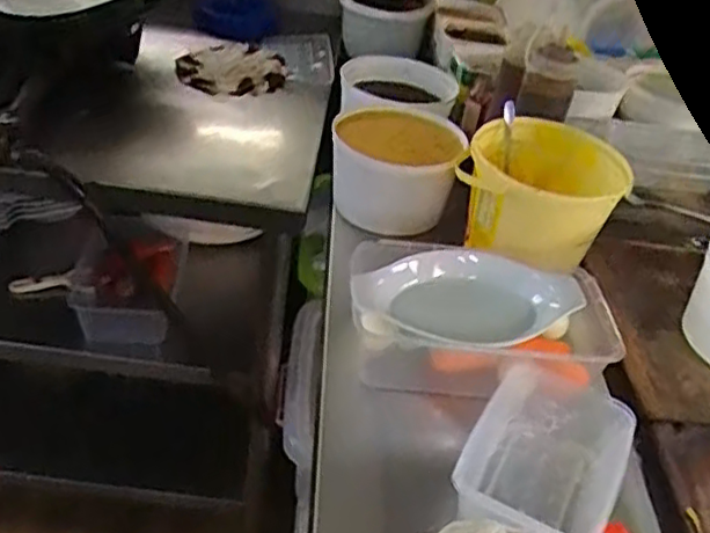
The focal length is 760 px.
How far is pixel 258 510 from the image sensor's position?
1357 mm

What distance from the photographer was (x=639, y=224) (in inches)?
39.66

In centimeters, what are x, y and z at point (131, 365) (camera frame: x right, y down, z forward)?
(-36.0, 15.9, 121.6)

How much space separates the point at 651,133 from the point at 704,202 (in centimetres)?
15.9

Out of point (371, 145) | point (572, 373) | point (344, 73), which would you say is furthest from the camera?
point (344, 73)

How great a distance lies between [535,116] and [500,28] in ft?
1.398

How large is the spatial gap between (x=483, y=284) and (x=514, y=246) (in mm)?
116

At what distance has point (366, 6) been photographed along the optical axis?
1.370 metres

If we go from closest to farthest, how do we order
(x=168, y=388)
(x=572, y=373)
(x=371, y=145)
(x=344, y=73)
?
(x=572, y=373)
(x=371, y=145)
(x=344, y=73)
(x=168, y=388)

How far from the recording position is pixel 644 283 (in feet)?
2.999

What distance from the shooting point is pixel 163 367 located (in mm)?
1211

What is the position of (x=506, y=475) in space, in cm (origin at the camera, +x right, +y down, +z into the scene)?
(13.3, 18.3, 66.2)

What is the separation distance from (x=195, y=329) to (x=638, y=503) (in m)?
0.923

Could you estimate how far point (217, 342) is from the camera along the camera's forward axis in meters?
1.363

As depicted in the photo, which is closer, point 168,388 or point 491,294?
point 491,294

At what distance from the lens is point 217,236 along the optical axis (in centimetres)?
135.2

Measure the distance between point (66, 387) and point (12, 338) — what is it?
124 mm

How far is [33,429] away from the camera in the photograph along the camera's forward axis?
1282mm

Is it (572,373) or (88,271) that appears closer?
(572,373)

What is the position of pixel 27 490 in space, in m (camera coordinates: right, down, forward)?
(-0.582, 0.398, 1.342)

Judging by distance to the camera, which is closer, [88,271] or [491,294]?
[491,294]

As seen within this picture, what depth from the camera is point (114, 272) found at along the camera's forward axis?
1.281m

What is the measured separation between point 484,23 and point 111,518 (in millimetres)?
1098
